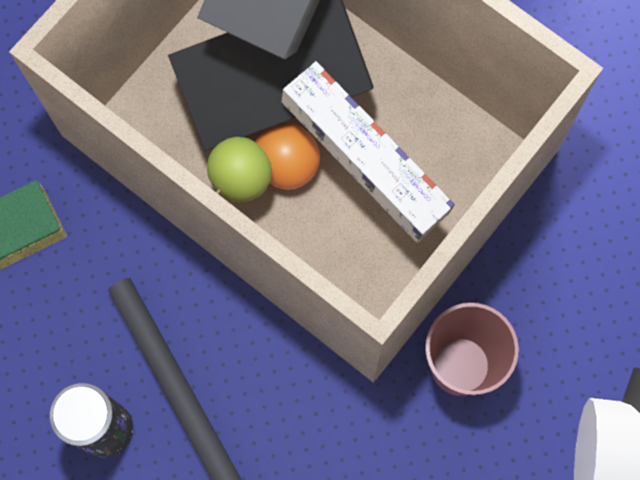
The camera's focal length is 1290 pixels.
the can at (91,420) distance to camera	1.1m
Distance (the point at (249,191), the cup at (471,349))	0.3m
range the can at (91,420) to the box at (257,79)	0.4m
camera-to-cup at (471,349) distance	1.2m
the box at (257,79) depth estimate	1.2m
